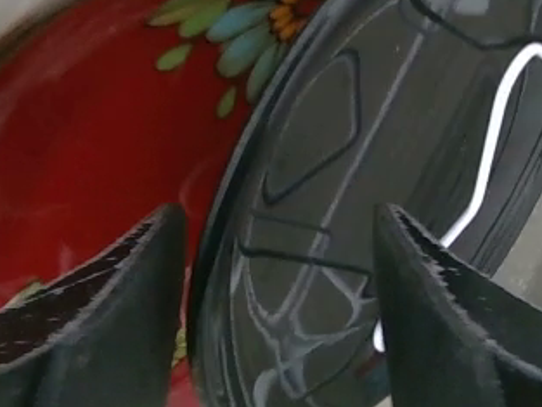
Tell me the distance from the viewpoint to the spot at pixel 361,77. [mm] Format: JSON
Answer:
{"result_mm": 119}
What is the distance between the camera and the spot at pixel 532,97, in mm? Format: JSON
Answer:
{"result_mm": 168}
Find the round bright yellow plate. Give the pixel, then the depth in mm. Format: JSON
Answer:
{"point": null, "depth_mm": null}
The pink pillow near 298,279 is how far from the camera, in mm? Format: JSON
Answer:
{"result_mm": null}
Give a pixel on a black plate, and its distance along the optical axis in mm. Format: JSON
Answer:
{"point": [409, 139], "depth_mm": 137}
